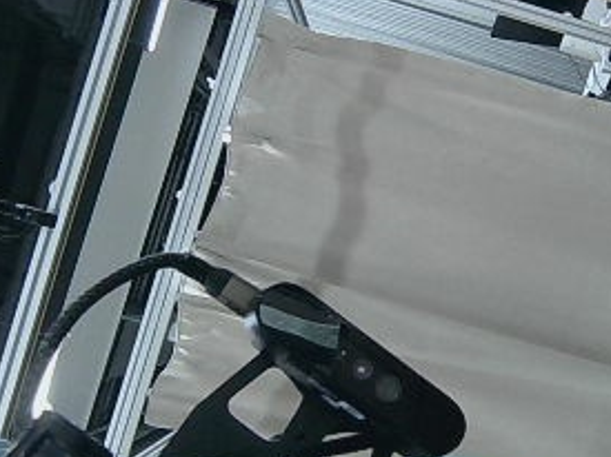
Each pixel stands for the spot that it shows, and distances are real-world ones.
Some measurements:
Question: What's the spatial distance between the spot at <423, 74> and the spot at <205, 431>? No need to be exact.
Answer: 179 cm

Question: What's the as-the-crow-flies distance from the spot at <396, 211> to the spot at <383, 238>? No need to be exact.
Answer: 6 cm

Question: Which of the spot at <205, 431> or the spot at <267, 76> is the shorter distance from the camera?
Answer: The spot at <205, 431>

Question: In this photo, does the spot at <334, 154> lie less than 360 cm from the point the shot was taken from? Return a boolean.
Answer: True

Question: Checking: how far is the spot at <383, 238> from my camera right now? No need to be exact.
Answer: 206 cm

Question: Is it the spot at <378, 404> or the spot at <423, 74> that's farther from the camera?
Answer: The spot at <423, 74>

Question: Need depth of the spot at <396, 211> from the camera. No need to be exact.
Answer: 206 cm

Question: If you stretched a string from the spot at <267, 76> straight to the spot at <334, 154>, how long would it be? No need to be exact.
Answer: 21 cm

